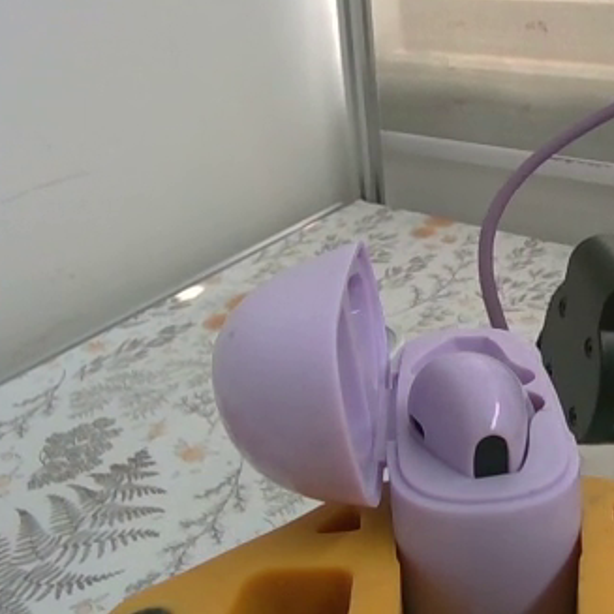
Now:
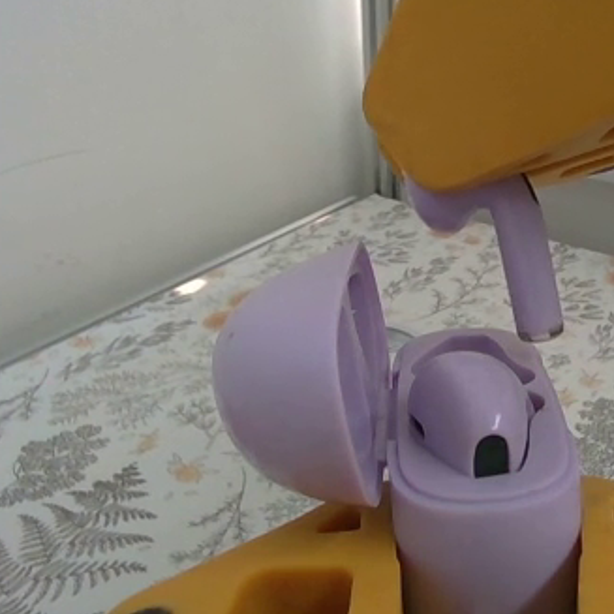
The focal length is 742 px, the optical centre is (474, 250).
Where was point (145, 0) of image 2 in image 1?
[137, 33]
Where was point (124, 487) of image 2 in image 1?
[137, 468]
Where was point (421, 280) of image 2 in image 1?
[401, 278]
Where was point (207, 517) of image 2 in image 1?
[210, 490]
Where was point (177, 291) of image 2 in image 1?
[178, 298]
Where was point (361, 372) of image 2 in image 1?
on the gripper
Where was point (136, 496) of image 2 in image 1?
[148, 475]
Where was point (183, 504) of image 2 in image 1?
[189, 480]
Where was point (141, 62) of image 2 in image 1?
[136, 90]
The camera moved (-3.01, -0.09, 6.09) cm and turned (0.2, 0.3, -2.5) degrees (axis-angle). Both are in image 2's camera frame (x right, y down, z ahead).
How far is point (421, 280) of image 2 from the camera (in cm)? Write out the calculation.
In image 1: (401, 278)
Lens distortion: small
Corrected for the turn = (401, 278) rotated by (-0.2, -0.3, 2.5) degrees = (396, 277)
Parallax in x = 396 − 421 = -25 px
Pixels from centre = 396 − 474 = -78 px
Depth = (focal length × move right − pixels from centre × move ahead) / parallax = (742 × (-3.01) − (-78) × 6.09) / (-25) = (-2233.42 − (-475.02)) / (-25) = -1758.4 / (-25) = 70.3 cm
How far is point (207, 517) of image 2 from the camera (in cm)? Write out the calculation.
In image 1: (210, 490)
Lens distortion: small
Corrected for the turn = (210, 490) rotated by (-0.2, -0.3, 2.5) degrees = (195, 481)
Parallax in y = 481 − 517 = -36 px
Pixels from centre = 481 − 250 = 231 px
Depth = (focal length × move down − pixels from centre × move ahead) / parallax = (742 × (-0.09) − 231 × 6.09) / (-36) = (-66.78 − 1406.79) / (-36) = -1473.57 / (-36) = 40.9 cm
